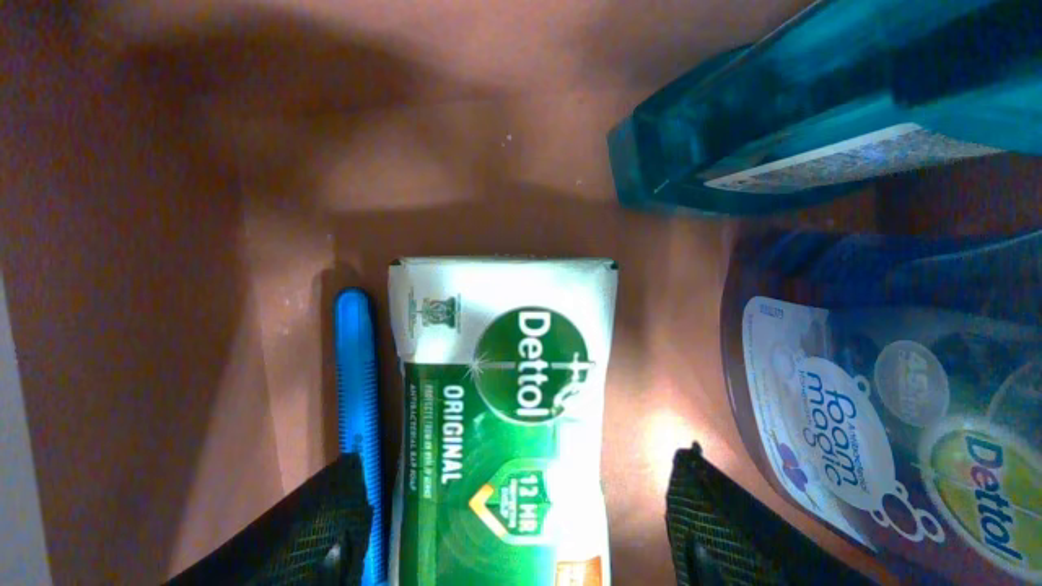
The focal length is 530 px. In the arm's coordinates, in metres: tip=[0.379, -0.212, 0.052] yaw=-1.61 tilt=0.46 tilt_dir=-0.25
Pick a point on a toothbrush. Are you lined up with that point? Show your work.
Toothbrush: pixel (352, 311)
Spot straight below the gripper: (505, 436)
Error right in the image ≈ -0.040 m
Error up in the image ≈ 0.028 m
Image right, in the arm's axes = (cos(yaw), sin(yaw)) = (cos(-1.61), sin(-1.61)) = (-0.039, -0.999)
Image up, in the arm's axes = (-sin(yaw), cos(yaw)) = (0.999, -0.039)
Move = error right * image right + error up * image up = -0.040 * (-0.039, -0.999) + 0.028 * (0.999, -0.039) = (0.030, 0.039) m
New position = tip + move = (0.379, -0.212) + (0.030, 0.039) = (0.409, -0.173) m
Distance to move = sqrt(0.030^2 + 0.039^2) = 0.049 m
Lined up (within 0.02 m)? 0.049 >= 0.02, so no
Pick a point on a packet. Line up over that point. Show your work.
Packet: pixel (500, 319)
Spot straight below the gripper: (505, 436)
Error right in the image ≈ -0.002 m
Error up in the image ≈ 0.027 m
Image right, in the arm's axes = (cos(yaw), sin(yaw)) = (cos(-1.61), sin(-1.61)) = (-0.039, -0.999)
Image up, in the arm's axes = (-sin(yaw), cos(yaw)) = (0.999, -0.039)
Move = error right * image right + error up * image up = -0.002 * (-0.039, -0.999) + 0.027 * (0.999, -0.039) = (0.027, 0.001) m
New position = tip + move = (0.379, -0.212) + (0.027, 0.001) = (0.406, -0.211) m
Distance to move = sqrt(0.027^2 + 0.001^2) = 0.027 m
Lined up before the move (within 0.02 m)? 0.027 >= 0.02, so no
